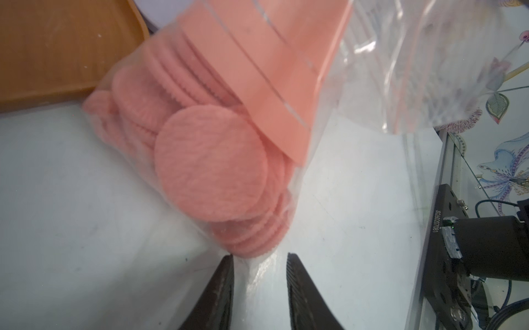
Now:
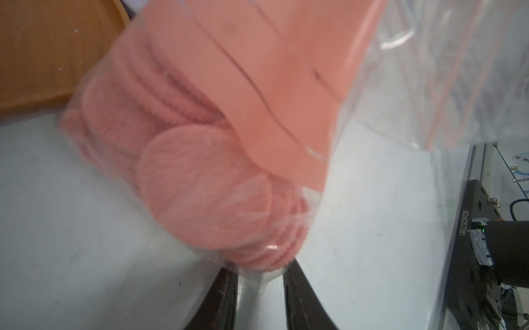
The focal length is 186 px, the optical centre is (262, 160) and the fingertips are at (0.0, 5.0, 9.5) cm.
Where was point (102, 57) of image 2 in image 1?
[128, 53]
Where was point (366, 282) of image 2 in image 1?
[351, 268]
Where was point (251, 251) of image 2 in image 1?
[244, 230]
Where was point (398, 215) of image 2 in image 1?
[379, 212]
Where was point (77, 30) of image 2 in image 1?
[100, 35]
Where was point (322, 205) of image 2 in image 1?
[311, 198]
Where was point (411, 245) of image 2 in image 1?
[391, 239]
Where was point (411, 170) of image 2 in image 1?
[389, 175]
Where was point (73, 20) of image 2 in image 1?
[96, 26]
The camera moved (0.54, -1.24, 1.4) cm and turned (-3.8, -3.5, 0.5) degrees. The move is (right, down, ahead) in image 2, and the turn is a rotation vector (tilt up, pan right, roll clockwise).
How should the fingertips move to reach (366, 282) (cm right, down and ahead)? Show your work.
Match in image 1: (351, 268)
Lens distortion: small
Corrected for the turn = (351, 268) rotated by (3.8, 3.5, -0.5) degrees = (363, 254)
Shift in y = 254 - 282 = -28 px
Pixels from centre = 254 - 160 = 94 px
Depth = (focal length * move down - pixels from centre * move ahead) / shift = (186 * (-1.24) - 94 * 1.4) / (-28) = (-230.64 - 131.6) / (-28) = -362.24 / (-28) = 12.9 cm
Right of the camera ~ 7.2 cm
Down from the camera ~ 7.9 cm
Offset = (right, down, depth) - fingertips = (7.2, 7.9, 12.9) - (0.0, 5.0, 9.5) = (7.2, 2.9, 3.4) cm
Between the fingers? no
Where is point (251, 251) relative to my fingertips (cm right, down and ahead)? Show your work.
Match in image 1: (244, 230)
Lens distortion: small
Corrected for the turn = (244, 230) rotated by (3.8, 3.5, -0.5) degrees = (256, 216)
Shift in y = 216 - 251 = -35 px
Pixels from centre = 216 - 160 = 56 px
Depth = (focal length * move down - pixels from centre * move ahead) / shift = (186 * (-1.24) - 56 * 1.4) / (-35) = (-230.64 - 78.4) / (-35) = -309.04 / (-35) = 8.8 cm
Right of the camera ~ -0.5 cm
Down from the camera ~ 4.1 cm
Offset = (right, down, depth) - fingertips = (-0.5, 4.1, 8.8) - (0.0, 5.0, 9.5) = (-0.5, -0.9, -0.7) cm
Between the fingers? maybe
